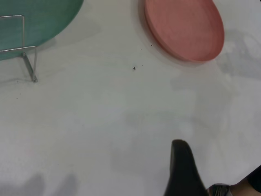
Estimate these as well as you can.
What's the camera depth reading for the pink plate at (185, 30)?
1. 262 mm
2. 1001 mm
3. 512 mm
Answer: 3
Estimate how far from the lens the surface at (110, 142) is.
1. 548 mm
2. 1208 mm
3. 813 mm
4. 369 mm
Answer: 4
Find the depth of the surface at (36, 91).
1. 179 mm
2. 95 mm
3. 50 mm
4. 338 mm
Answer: 4
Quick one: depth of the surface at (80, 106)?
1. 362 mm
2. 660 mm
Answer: 1
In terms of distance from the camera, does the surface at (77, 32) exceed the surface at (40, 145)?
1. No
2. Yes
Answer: 2
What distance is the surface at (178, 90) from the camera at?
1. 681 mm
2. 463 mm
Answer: 2
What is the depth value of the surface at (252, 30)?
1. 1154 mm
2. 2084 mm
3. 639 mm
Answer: 3
